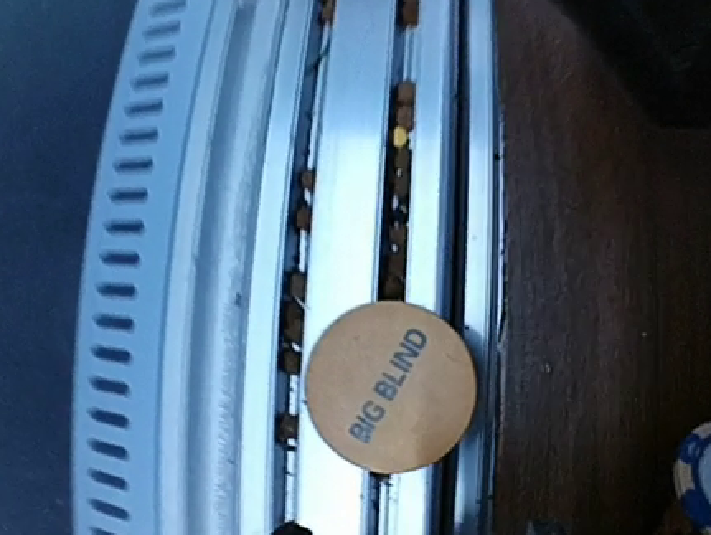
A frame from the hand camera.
The spot at pixel x=665, y=35 appears at a camera distance of 3.5 in.
Of the spot at pixel x=480, y=293 and the spot at pixel x=238, y=129, the shallower in depth is the spot at pixel x=480, y=293.
The camera sees the spot at pixel x=375, y=265 at a depth of 6.4 in.
In camera coordinates, the spot at pixel x=157, y=66 has a depth of 7.6 in.
